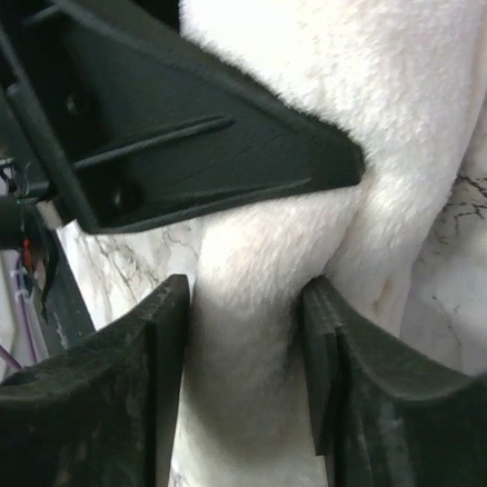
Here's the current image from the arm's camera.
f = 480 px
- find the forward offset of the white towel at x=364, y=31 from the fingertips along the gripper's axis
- 2.2 cm.
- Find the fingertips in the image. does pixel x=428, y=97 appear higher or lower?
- Higher.
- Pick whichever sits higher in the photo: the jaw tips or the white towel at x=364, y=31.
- The white towel at x=364, y=31.
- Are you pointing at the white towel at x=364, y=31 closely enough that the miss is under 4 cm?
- Nope.
